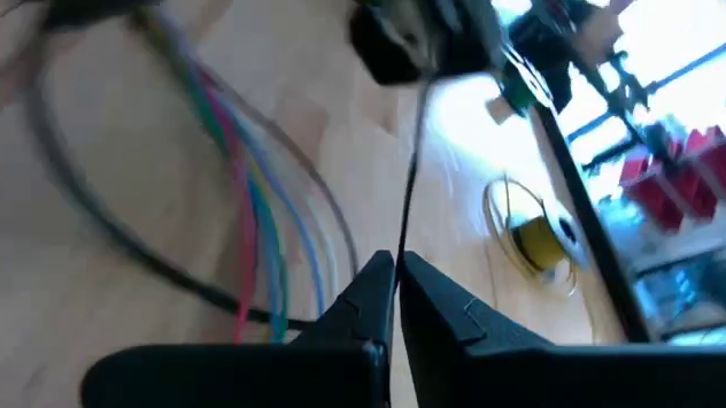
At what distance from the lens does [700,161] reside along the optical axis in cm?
250.0

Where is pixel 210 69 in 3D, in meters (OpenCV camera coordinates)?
(-0.073, -0.064, 0.177)

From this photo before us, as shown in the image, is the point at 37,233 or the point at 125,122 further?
the point at 125,122

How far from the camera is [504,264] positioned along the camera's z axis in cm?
27.8

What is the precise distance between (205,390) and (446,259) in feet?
0.683

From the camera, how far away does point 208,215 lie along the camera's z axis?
0.140 meters

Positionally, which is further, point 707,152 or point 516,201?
point 707,152

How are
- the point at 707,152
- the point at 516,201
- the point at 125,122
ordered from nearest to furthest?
1. the point at 125,122
2. the point at 516,201
3. the point at 707,152

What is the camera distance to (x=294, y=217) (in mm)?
167

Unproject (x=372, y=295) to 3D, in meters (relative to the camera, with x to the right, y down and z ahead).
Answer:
(0.002, 0.018, 0.074)

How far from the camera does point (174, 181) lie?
0.137m

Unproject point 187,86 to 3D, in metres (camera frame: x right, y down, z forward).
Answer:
(-0.077, -0.052, 0.163)

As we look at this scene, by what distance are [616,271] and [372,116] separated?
1.113 feet

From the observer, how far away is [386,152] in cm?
24.5

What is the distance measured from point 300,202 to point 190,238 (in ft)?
0.180

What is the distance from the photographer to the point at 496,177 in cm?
35.4

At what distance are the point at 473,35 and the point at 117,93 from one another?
5.20 inches

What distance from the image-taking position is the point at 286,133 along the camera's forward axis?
0.191 metres

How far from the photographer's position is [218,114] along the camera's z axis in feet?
0.548

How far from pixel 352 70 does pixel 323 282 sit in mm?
170

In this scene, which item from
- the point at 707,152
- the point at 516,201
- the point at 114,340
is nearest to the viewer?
the point at 114,340

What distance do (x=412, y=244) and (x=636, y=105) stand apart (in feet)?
9.905

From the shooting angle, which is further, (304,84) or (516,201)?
(516,201)
